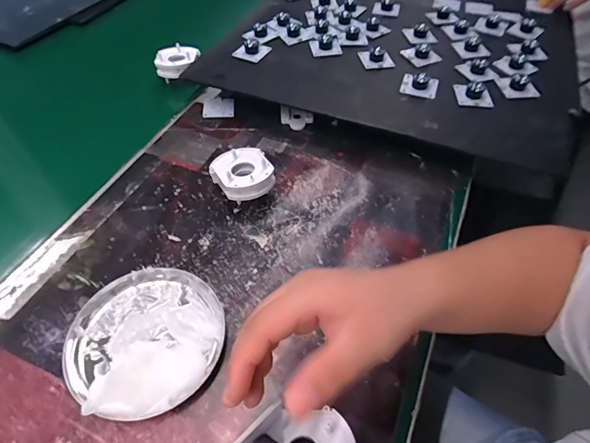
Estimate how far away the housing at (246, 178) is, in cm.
43.8
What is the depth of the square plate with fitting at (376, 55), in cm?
55.3
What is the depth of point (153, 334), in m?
0.318
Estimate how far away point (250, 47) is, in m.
0.558
